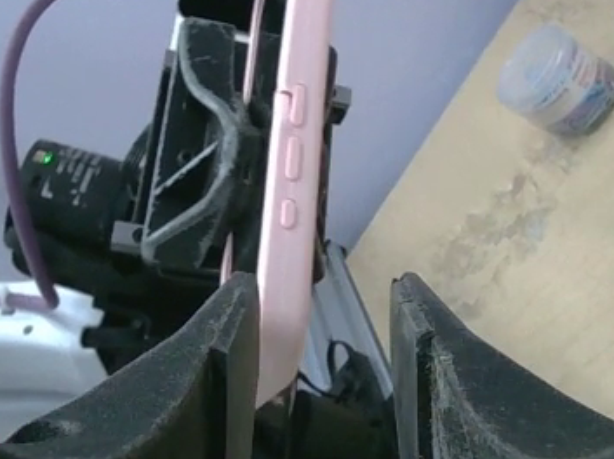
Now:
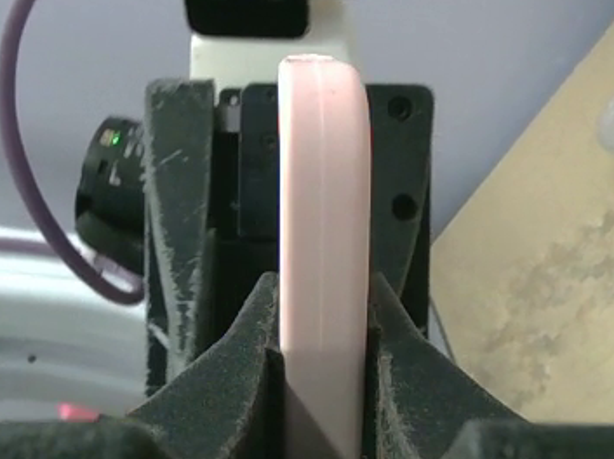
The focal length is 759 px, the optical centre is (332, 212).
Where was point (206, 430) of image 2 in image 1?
on the gripper
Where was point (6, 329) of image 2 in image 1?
moved
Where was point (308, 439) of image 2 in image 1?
on the gripper
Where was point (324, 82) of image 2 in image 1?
moved
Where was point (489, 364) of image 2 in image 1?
hidden
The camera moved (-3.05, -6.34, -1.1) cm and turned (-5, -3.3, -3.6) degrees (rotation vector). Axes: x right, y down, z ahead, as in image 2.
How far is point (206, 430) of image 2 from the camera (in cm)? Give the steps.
In image 1: it moves with the camera, so can't triangulate
Depth by eye ≈ 7.4 cm
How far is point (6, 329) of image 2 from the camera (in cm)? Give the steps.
In image 1: it moved, so can't triangulate
Depth by eye ≈ 42.0 cm
